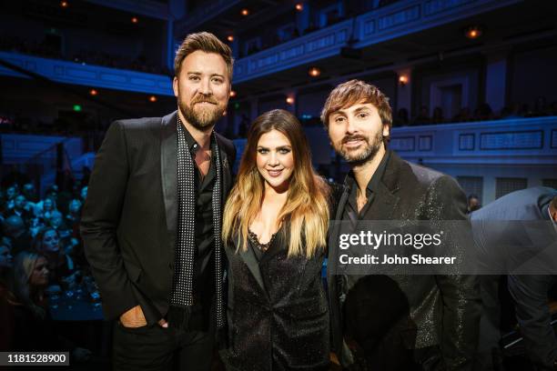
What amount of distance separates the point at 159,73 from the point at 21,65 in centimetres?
547

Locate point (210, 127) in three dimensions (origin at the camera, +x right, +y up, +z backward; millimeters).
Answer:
(-339, 289, -1811)

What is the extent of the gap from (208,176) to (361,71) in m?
12.2

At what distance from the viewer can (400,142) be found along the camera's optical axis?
10.2 metres

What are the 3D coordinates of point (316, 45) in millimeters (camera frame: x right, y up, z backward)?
(1274, 4712, -12203)

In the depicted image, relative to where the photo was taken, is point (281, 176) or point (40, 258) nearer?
point (281, 176)

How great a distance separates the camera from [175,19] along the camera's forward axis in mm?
19359

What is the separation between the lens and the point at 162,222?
1630 millimetres

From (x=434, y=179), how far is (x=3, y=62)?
280 centimetres

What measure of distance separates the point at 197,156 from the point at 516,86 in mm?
10191

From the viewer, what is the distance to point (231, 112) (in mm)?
19781

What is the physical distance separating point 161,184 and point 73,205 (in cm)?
596

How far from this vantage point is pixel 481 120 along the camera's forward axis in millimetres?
8641

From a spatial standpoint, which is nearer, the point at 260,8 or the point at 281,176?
the point at 281,176

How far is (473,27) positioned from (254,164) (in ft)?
28.7

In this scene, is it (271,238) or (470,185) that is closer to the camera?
(271,238)

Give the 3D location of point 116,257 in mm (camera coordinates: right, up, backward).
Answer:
(-709, -317, -1587)

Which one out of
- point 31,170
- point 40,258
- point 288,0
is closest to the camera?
point 40,258

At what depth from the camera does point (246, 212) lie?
1932 millimetres

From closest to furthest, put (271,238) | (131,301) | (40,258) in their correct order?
(131,301) < (271,238) < (40,258)

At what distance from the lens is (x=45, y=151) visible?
12.5 meters

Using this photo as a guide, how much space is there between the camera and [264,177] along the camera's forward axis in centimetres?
203

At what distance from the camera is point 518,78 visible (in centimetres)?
927
